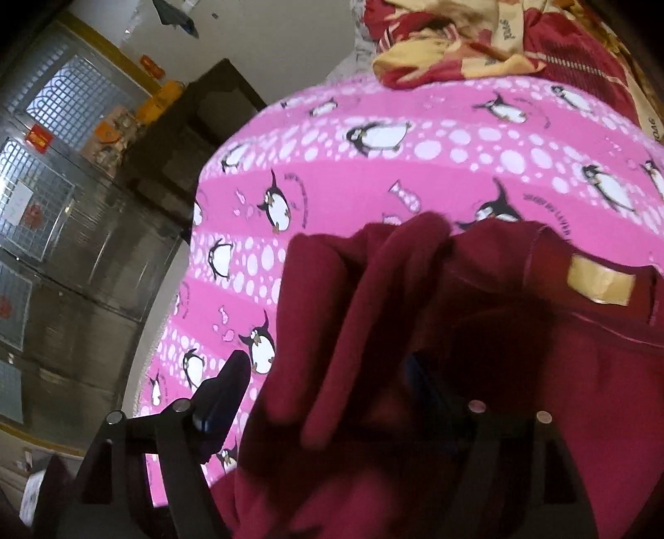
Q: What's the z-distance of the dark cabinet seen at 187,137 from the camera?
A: 166 cm
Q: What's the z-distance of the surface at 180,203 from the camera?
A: 179 cm
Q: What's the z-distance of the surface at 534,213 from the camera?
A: 11 cm
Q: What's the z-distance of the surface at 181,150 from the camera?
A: 167 cm
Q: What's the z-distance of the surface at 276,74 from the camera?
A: 106 cm
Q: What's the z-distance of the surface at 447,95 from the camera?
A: 18 cm
